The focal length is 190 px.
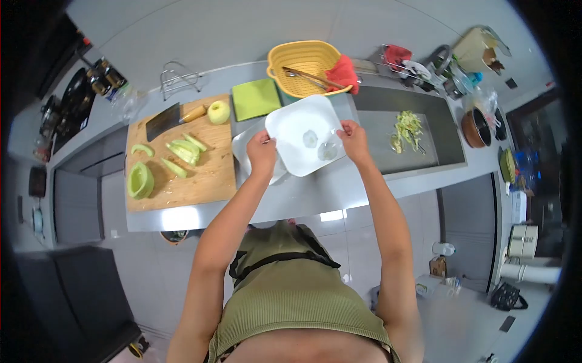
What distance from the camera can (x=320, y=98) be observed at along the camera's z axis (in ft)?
1.440

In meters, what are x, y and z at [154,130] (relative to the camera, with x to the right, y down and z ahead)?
(-0.489, -0.194, 0.525)

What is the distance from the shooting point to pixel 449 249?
1.109 m

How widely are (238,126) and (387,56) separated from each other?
63.0 centimetres

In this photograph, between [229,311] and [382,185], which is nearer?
[229,311]

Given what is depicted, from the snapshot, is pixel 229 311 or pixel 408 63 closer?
pixel 229 311

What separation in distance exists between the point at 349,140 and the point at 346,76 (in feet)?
0.835

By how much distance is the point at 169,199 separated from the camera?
509 mm

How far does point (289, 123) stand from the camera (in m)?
0.453

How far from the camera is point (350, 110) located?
59.1cm

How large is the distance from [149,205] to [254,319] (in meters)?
0.541

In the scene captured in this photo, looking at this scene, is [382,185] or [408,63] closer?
[382,185]

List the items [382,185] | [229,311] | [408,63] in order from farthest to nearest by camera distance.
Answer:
[408,63] → [382,185] → [229,311]

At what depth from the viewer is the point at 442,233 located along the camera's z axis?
48.52 inches

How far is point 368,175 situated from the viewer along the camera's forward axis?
38.0 centimetres

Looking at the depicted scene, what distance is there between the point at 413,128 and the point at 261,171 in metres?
0.895

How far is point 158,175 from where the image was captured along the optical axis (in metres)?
0.500

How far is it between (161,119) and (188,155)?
21.4 cm

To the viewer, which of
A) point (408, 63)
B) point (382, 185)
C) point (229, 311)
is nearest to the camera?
point (229, 311)

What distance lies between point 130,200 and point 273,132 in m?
0.566

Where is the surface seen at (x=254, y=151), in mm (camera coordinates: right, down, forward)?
(-74, -67, 378)

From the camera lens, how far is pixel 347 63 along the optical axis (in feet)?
1.611

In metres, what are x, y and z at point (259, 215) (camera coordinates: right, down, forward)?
(-0.090, 0.094, 0.540)
